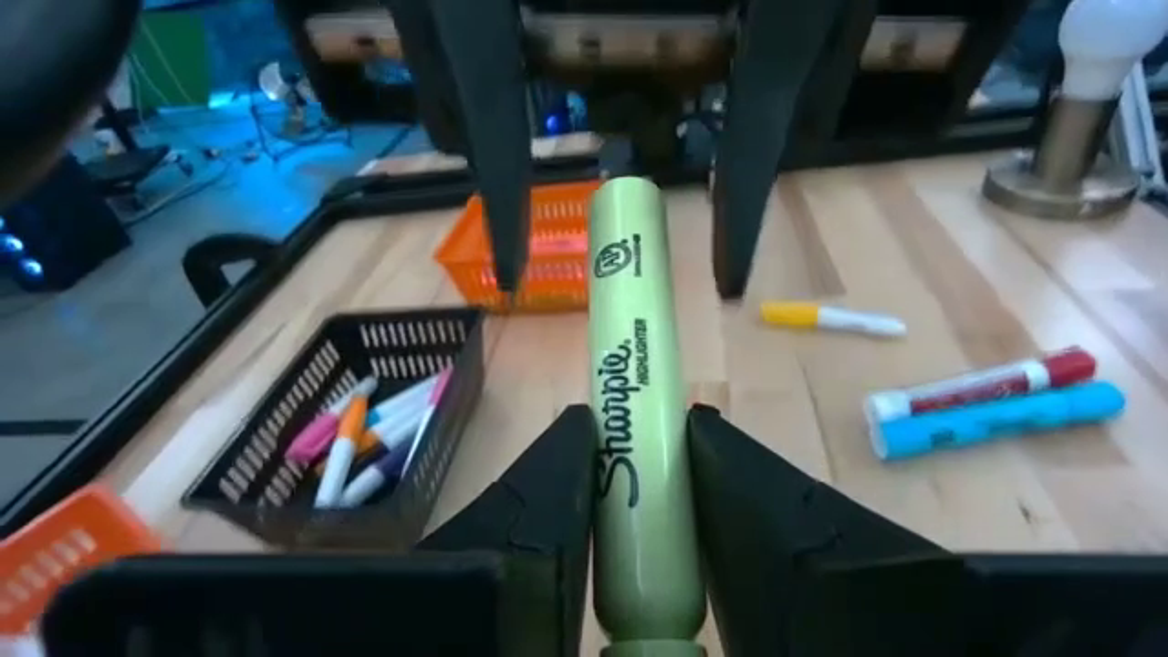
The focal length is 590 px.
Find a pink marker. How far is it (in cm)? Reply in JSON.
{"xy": [314, 438], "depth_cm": 33.3}
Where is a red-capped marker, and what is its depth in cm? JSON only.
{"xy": [1064, 367], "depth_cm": 30.0}
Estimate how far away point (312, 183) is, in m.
3.371
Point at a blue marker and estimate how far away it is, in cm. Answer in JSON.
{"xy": [1088, 402], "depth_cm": 28.1}
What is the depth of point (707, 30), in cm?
14.5
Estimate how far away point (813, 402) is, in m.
0.329
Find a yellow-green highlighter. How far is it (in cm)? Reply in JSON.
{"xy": [646, 573], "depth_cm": 8.3}
